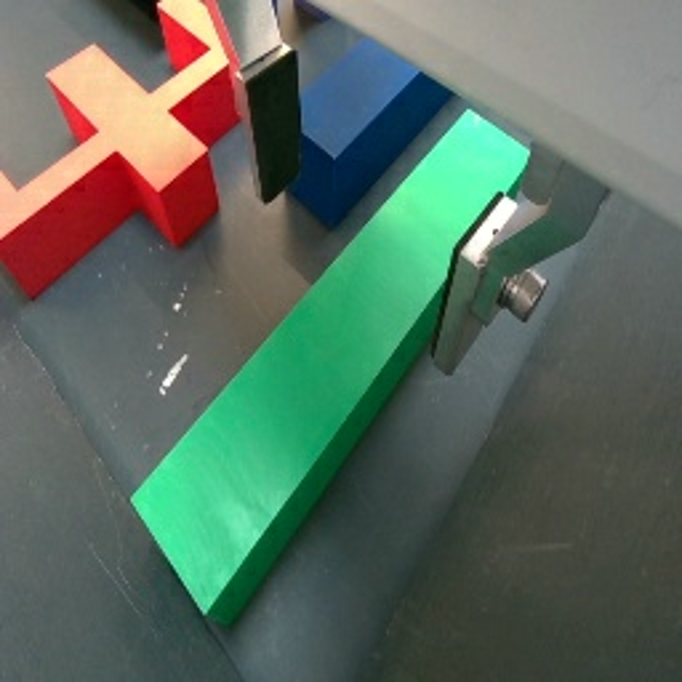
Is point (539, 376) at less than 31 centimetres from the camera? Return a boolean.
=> true
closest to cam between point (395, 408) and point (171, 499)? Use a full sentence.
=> Of the two, point (395, 408) and point (171, 499), the one nearest the camera is point (171, 499).
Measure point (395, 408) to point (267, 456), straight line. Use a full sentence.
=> In the real scene, point (395, 408) and point (267, 456) are separated by 6.9 centimetres, point to point.
